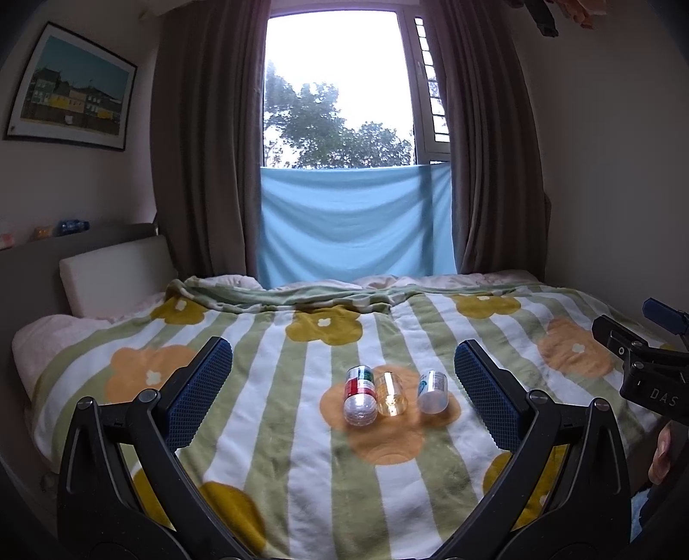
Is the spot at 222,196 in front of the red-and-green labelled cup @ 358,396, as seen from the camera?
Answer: no
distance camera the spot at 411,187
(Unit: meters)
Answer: approx. 1.346 m
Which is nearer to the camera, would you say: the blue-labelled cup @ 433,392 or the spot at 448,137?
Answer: the blue-labelled cup @ 433,392
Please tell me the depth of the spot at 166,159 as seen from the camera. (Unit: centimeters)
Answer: approx. 100.2 cm
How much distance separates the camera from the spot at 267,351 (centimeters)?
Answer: approx. 67.0 cm
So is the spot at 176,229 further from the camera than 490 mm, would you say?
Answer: yes
